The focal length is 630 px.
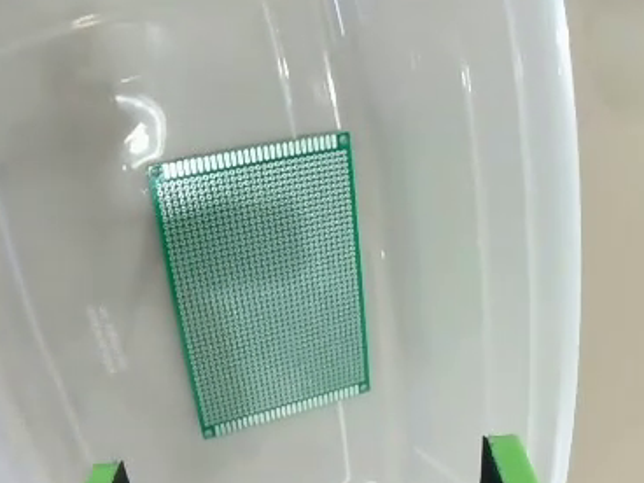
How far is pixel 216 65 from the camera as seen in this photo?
228mm

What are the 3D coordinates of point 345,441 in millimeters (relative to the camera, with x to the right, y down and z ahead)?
(12, 97, 297)

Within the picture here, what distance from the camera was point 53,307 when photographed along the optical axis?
0.228 m

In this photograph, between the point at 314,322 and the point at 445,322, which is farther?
the point at 445,322

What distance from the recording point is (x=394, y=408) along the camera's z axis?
30.3 centimetres

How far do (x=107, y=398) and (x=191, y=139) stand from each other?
0.366ft

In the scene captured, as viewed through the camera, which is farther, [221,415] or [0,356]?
[221,415]

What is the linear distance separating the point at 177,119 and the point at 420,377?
16.9 centimetres

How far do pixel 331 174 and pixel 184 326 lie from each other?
8.6cm

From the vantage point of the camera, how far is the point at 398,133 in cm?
26.3

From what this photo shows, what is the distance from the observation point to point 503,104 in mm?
179

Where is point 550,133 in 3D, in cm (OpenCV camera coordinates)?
(6.5, -3.1, 17.1)

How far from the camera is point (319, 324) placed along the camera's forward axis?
272mm

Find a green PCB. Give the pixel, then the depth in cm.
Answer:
(261, 284), 25.7 cm

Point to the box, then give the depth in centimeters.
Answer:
[538, 186], 17.9 centimeters

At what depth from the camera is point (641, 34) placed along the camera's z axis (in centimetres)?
30.0

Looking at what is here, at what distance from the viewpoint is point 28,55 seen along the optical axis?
20.2 centimetres

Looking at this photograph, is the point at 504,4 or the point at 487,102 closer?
the point at 504,4
